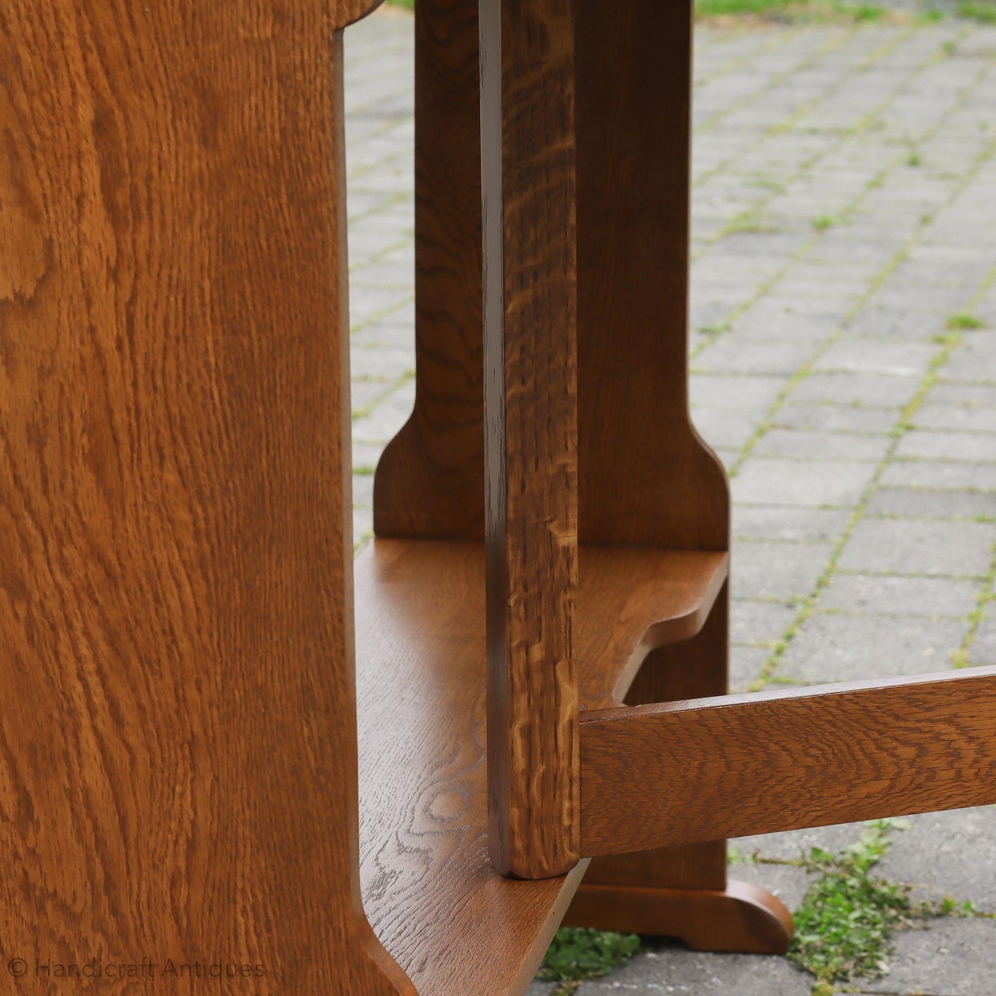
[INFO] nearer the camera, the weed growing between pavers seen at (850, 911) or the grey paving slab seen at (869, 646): weed growing between pavers
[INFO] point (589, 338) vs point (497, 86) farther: point (589, 338)
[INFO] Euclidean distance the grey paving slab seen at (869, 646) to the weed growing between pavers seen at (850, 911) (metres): 0.6
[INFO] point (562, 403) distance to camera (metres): 1.5
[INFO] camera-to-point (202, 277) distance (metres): 1.4
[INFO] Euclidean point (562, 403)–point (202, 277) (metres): 0.3
